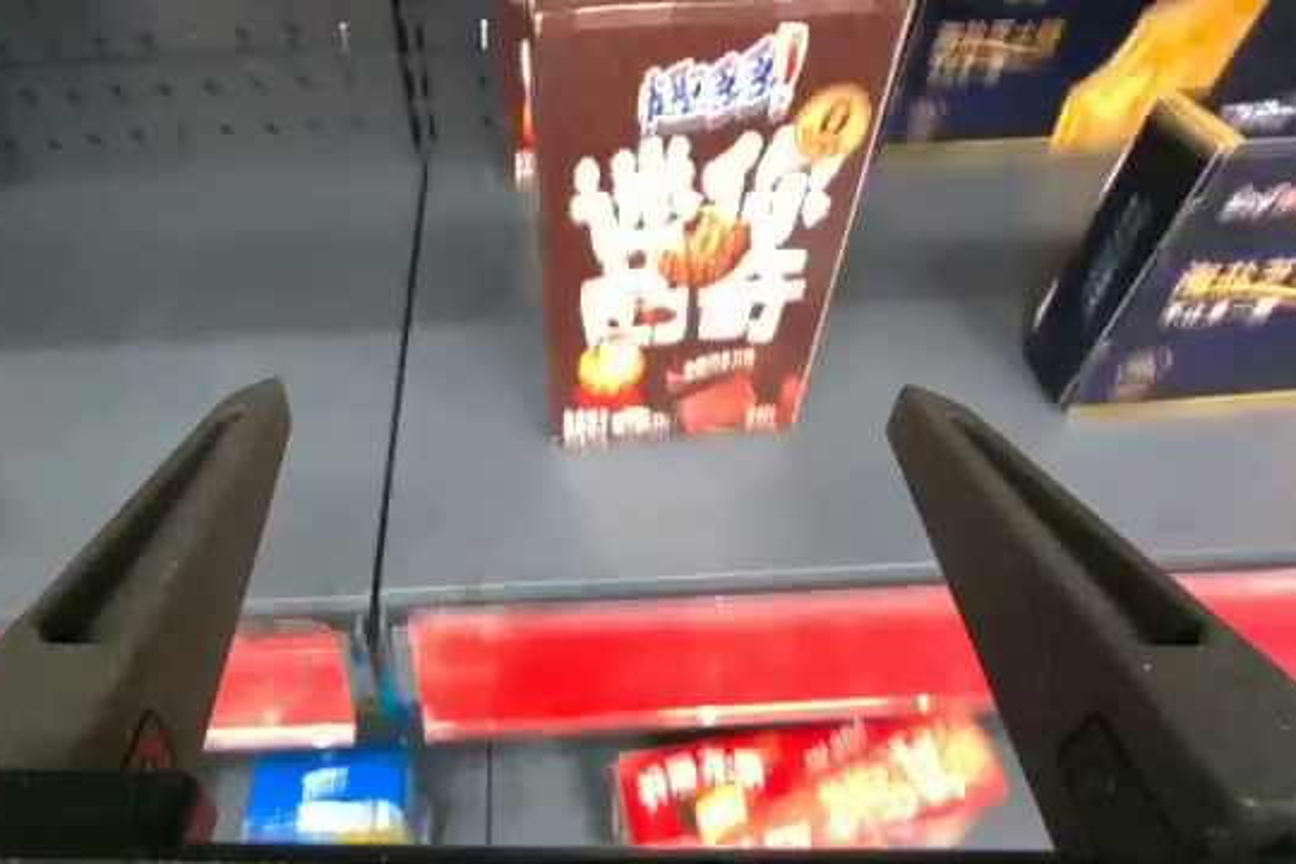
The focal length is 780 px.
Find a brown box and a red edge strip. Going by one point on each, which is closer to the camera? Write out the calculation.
Brown box: at (711, 97), depth ≈ 19.8 cm
Red edge strip: at (822, 656), depth ≈ 24.4 cm
Compare the depths: 19.8 < 24.4
Closer to the camera: brown box
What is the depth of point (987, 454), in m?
0.104
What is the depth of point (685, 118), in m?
0.202
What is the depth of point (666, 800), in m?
0.483
